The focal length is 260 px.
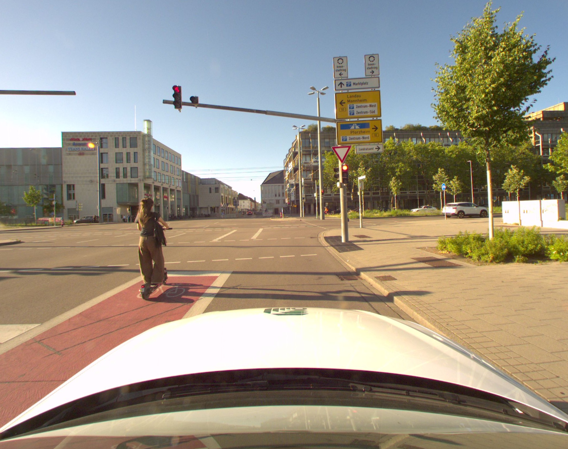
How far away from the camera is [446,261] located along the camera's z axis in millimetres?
6582

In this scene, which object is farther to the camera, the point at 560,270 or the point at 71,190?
the point at 71,190

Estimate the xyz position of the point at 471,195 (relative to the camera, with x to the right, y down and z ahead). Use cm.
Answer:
(4547, -689, 6389)

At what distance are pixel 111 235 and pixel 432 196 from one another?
72.0 metres

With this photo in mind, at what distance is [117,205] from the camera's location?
6115 cm

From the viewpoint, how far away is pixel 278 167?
34.1 m

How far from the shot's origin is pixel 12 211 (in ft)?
186

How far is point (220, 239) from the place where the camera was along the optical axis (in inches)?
528

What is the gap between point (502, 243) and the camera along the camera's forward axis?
6613mm

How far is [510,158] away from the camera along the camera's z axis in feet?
218

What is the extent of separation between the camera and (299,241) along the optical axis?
1183 cm

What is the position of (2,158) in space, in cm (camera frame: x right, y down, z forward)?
(-6330, -1457, 5816)

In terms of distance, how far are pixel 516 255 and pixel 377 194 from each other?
6414cm

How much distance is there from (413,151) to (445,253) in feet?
177

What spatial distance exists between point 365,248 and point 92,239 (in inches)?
597

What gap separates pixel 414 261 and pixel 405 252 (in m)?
1.31

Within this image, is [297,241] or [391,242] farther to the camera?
[297,241]

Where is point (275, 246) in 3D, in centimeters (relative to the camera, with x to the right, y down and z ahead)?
(-32, 85, 1051)

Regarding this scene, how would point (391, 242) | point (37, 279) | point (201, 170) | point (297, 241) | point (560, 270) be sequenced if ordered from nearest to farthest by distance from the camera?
point (560, 270) → point (37, 279) → point (391, 242) → point (297, 241) → point (201, 170)

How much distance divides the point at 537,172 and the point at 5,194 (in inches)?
4706

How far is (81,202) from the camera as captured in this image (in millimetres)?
59883

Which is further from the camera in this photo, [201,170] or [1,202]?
[1,202]

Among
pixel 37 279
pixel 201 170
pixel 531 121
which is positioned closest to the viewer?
pixel 37 279
